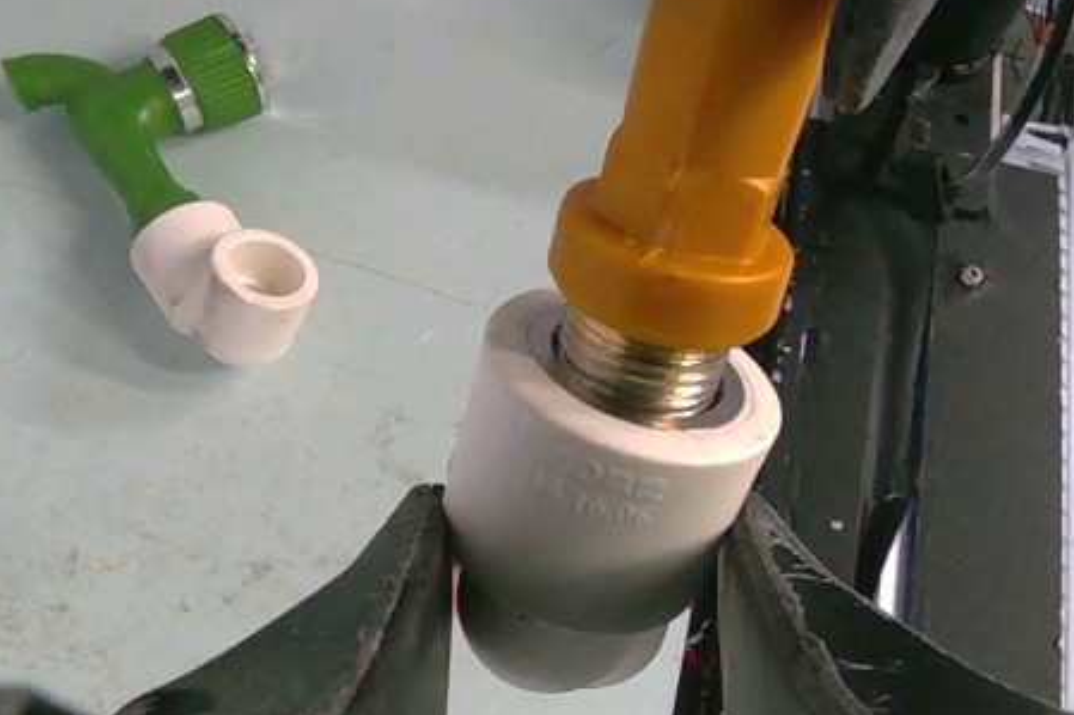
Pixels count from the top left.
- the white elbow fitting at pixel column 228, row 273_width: 40 millimeters.
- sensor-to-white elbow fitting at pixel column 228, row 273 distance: 314 millimeters.
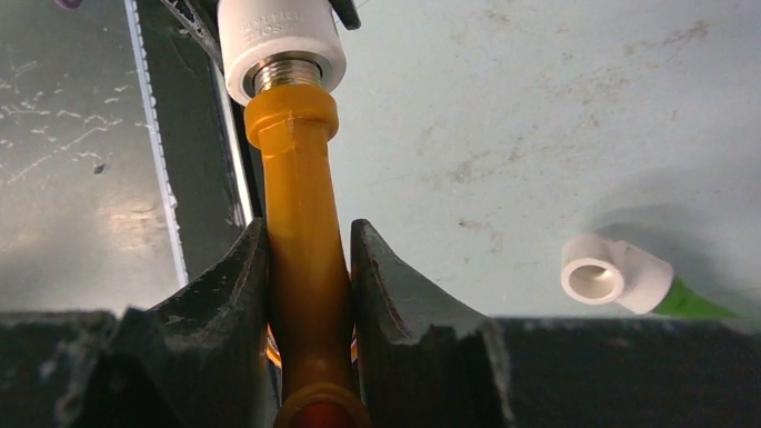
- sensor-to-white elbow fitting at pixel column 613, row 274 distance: 276 millimeters.
